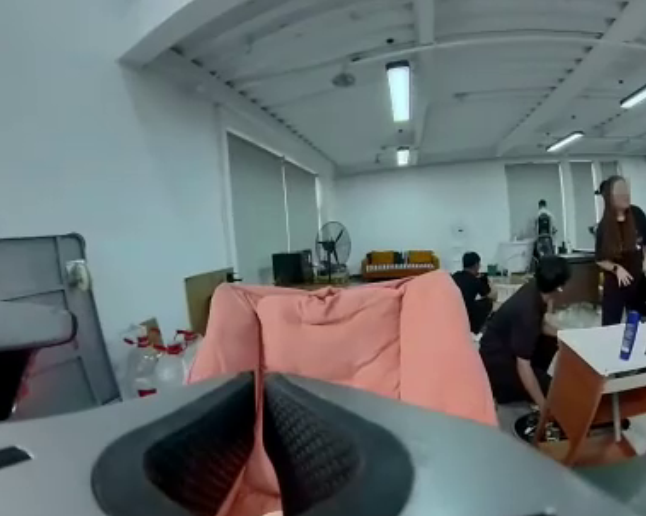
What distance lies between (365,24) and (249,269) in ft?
8.823

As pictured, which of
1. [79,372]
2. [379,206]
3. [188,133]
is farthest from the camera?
[379,206]

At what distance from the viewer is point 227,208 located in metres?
2.398

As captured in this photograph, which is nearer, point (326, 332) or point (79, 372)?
point (326, 332)

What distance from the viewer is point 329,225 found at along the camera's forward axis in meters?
4.408

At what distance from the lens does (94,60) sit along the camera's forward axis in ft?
3.160

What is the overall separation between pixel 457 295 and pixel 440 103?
357.5 centimetres

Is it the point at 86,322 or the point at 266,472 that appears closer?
the point at 266,472

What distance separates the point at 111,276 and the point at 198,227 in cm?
91.3

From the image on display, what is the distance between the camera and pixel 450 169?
16.496ft

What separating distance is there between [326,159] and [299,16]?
4.011m

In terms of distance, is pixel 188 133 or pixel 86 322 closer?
pixel 86 322

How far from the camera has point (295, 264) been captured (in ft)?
10.362

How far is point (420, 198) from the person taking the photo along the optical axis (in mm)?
5320

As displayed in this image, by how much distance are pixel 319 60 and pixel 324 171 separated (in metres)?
3.494

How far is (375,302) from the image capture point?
2.151 ft

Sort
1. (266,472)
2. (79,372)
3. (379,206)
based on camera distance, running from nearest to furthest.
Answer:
(266,472) < (79,372) < (379,206)

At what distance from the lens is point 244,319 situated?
0.660 metres

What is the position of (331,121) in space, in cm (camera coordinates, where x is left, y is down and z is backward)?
(-19.0, -200.8, -359.2)

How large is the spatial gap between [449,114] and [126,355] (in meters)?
4.663

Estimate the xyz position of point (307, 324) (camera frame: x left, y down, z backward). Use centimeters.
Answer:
(3.5, 16.8, -64.8)

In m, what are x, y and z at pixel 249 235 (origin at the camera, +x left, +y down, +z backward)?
(0.859, -0.261, -2.959)

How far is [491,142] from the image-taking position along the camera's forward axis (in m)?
4.601
